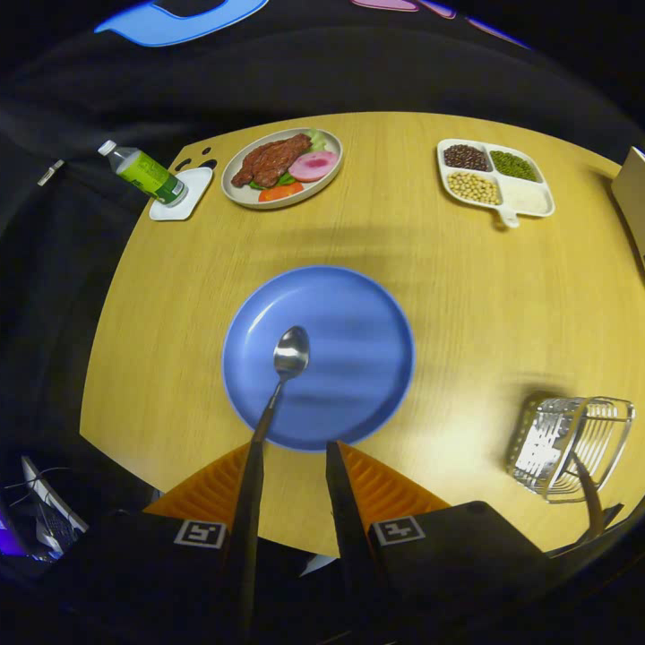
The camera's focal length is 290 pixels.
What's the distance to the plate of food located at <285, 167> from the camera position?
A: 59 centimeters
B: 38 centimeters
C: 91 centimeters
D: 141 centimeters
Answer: B
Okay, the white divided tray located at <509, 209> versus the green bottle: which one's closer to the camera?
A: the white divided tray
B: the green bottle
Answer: A
